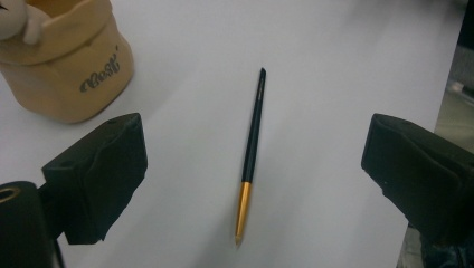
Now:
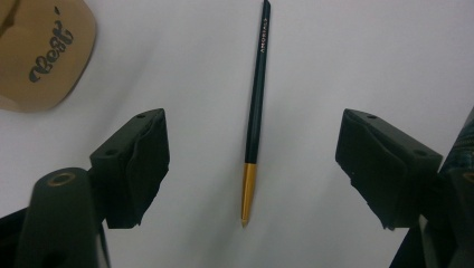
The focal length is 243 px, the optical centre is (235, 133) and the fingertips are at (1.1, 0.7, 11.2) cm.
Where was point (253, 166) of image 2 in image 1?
[249, 186]
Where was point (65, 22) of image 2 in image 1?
[118, 57]
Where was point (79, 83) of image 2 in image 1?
[109, 108]
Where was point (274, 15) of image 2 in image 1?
[269, 77]
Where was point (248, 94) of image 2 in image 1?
[247, 128]
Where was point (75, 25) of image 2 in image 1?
[123, 62]
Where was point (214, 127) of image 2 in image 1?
[215, 152]
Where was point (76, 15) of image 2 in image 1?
[126, 56]
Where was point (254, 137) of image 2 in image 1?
[251, 159]
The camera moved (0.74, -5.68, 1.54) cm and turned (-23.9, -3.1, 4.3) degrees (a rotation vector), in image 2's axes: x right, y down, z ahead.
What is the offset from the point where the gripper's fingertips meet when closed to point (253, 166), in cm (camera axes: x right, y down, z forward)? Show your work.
Same point in image 1: (249, 186)
Lens distortion: small
Without the rotation = (249, 186) rotated by (23.9, 3.1, -4.3) degrees = (262, 81)
Shift in y = 81 - 166 = -85 px
Pixels from centre = 81 - 133 = -52 px
Depth = (focal length · move down - pixels from centre · move ahead) / shift = (243 · (-5.68) - (-52) · 1.54) / (-85) = (-1380.24 - (-80.08)) / (-85) = -1300.16 / (-85) = 15.3 cm
Right of the camera = (x - centre x) · depth / focal length = (253 - 235) · 15.3 / 243 = 1.1 cm
Down from the camera = (y - centre y) · depth / focal length = (166 - 133) · 15.3 / 243 = 2.1 cm
From the fingertips = (right, down, depth) - fingertips = (1.1, 2.1, 15.3) - (1.1, 0.7, 11.2) = (0.0, 1.4, 4.1) cm
Between the fingers? no
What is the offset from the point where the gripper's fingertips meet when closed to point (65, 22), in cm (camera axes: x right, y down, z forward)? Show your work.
Same point in image 1: (118, 57)
Lens distortion: small
Without the rotation = (118, 57) rotated by (23.9, 3.1, -4.3) degrees = (96, -63)
Shift in y = -63 - 22 = -85 px
Pixels from centre = -63 - 133 = -196 px
Depth = (focal length · move down - pixels from centre · move ahead) / shift = (243 · (-5.68) - (-196) · 1.54) / (-85) = (-1380.24 - (-301.84)) / (-85) = -1078.4 / (-85) = 12.7 cm
Right of the camera ≈ -9.0 cm
Down from the camera ≈ -5.9 cm
From the fingertips = (right, down, depth) - fingertips = (-9.0, -5.9, 12.7) - (1.1, 0.7, 11.2) = (-10.1, -6.6, 1.5) cm
Between the fingers? no
